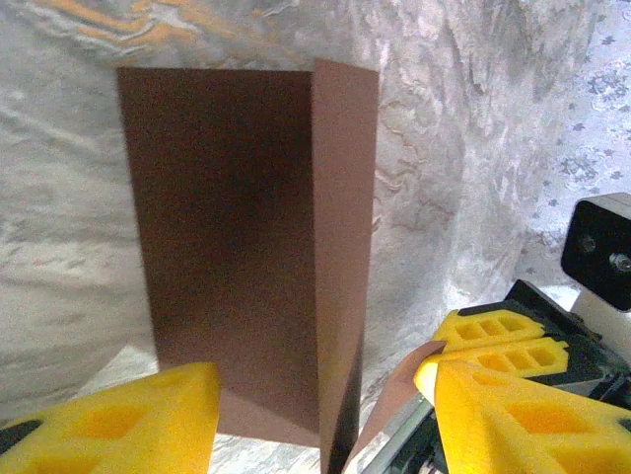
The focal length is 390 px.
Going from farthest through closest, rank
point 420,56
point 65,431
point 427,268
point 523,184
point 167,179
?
1. point 523,184
2. point 427,268
3. point 420,56
4. point 167,179
5. point 65,431

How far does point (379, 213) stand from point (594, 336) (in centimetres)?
11.9

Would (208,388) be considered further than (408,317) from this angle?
No

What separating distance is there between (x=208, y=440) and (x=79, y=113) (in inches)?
2.87

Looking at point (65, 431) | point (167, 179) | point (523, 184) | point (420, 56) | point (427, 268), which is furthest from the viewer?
point (523, 184)

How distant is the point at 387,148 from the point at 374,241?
0.04m

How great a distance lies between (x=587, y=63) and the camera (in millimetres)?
542

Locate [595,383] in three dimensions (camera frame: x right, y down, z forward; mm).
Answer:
(110, 58, 153)

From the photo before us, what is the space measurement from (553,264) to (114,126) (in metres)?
0.68

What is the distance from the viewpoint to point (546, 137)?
442 millimetres

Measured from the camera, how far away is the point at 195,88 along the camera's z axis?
7.7 cm

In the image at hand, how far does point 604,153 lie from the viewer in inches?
21.58

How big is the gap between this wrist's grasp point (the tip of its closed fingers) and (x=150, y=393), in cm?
3.9

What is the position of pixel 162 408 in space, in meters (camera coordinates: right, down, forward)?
(-0.028, 0.030, 0.069)

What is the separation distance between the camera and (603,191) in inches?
21.88

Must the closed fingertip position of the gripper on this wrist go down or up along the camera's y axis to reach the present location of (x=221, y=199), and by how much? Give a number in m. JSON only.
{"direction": "up", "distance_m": 0.043}

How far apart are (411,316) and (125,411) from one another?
0.694 feet

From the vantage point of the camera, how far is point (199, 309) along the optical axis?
9.7cm

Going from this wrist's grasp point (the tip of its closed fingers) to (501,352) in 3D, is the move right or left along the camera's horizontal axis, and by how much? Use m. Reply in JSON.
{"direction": "right", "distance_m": 0.076}

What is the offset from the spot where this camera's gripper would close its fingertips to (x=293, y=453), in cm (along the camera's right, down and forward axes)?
(-1.4, 6.8, 9.1)

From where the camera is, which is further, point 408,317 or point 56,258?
point 408,317

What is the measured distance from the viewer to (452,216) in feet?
0.86

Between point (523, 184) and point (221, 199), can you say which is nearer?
point (221, 199)

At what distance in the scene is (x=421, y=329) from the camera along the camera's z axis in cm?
28.7

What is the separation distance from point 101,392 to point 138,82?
6.0cm

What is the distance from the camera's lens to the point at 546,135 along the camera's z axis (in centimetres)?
44.0

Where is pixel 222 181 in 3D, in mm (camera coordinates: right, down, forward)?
(-21, -12, 84)
